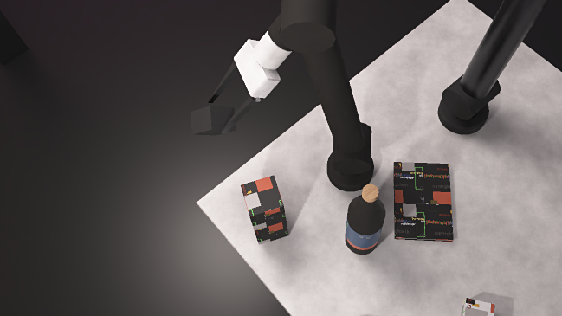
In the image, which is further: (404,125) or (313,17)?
(404,125)

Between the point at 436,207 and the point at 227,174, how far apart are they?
0.96 m

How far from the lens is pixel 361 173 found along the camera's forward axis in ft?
4.87

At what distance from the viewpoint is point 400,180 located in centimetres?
149.6

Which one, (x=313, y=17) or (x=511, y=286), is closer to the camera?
(x=313, y=17)

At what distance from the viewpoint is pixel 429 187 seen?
4.871 feet

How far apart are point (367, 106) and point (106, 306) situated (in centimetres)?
112.8

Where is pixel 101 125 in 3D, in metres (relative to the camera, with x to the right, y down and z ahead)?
(-0.683, -0.122, 2.368)

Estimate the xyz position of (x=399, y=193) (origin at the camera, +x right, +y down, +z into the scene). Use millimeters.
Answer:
(276, 82, 1483)

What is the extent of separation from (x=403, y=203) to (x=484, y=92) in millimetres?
308

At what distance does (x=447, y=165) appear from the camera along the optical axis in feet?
4.93

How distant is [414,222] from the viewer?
1452 millimetres

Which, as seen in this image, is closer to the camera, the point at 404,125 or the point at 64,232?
the point at 404,125

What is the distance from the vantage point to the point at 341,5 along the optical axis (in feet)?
8.29

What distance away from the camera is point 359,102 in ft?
5.25

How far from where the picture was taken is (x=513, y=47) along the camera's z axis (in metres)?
1.22

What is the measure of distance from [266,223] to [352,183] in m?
0.25
